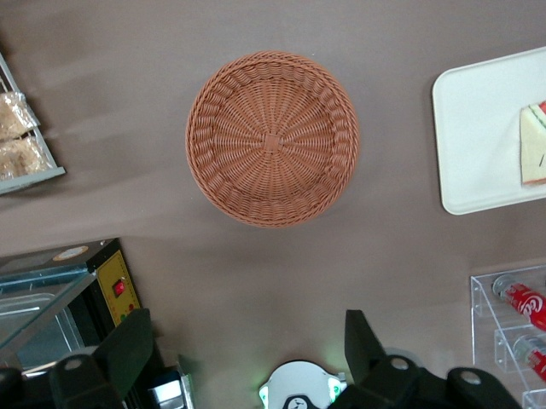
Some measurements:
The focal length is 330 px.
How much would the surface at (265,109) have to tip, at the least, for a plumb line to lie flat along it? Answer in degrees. 89 degrees
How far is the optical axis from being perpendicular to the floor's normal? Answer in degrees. 74 degrees
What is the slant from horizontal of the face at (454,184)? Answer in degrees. 0 degrees
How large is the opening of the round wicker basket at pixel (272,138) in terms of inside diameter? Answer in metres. 0.275 m
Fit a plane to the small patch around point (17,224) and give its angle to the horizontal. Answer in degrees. 0 degrees
